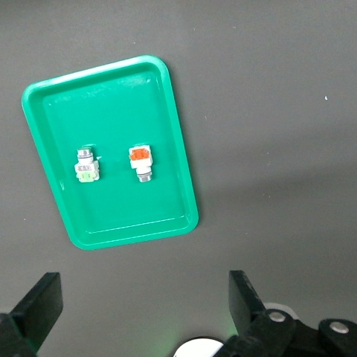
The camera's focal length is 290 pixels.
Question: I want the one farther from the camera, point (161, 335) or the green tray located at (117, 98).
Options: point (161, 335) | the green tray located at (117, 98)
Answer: point (161, 335)

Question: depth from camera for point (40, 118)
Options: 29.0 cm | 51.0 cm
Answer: 51.0 cm

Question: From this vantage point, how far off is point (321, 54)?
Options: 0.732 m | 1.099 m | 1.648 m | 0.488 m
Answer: 0.488 m

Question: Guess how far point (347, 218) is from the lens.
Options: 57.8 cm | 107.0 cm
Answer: 57.8 cm

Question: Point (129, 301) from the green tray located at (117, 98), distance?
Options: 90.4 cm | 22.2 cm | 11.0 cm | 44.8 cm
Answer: 44.8 cm

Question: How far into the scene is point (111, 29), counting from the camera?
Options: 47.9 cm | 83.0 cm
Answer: 47.9 cm

